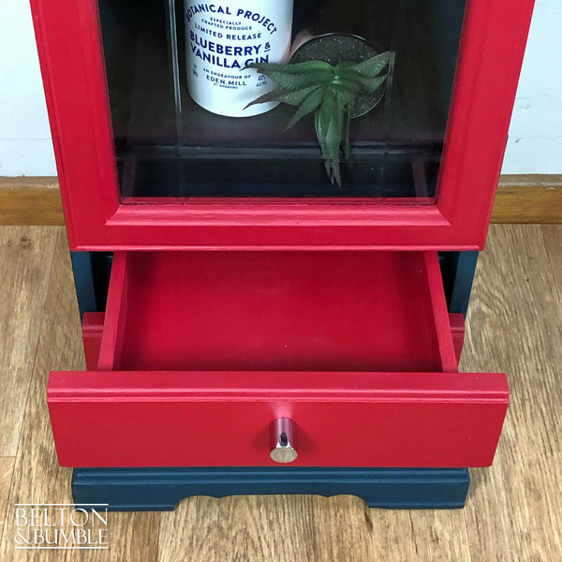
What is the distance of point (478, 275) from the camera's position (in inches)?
44.2

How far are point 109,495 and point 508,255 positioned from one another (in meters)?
0.58

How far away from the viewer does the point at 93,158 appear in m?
0.72

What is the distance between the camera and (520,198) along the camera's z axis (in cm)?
117

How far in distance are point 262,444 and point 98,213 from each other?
0.25 metres

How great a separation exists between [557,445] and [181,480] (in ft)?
1.30

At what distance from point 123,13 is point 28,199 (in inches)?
19.3

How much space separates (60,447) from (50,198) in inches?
17.6

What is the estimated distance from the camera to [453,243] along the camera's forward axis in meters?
0.79

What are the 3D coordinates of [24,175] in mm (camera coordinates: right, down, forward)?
(-325, -133, 1147)

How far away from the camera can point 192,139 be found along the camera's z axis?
782mm

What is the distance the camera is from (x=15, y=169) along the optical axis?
3.74ft

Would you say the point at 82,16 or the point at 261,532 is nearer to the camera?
the point at 82,16

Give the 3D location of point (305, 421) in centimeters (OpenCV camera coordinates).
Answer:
(2, 12, 78)

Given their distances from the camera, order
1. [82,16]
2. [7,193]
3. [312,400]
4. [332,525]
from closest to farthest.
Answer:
[82,16] → [312,400] → [332,525] → [7,193]

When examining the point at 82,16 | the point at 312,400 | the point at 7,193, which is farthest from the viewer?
the point at 7,193

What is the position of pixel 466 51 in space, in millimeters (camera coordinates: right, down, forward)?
(138, -170, 672)

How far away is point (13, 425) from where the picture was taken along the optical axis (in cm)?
96

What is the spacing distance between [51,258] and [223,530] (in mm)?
430

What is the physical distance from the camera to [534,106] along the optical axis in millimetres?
1083

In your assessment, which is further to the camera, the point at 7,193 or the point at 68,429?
the point at 7,193

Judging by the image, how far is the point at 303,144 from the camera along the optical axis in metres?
0.78

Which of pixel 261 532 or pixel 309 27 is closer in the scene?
pixel 309 27
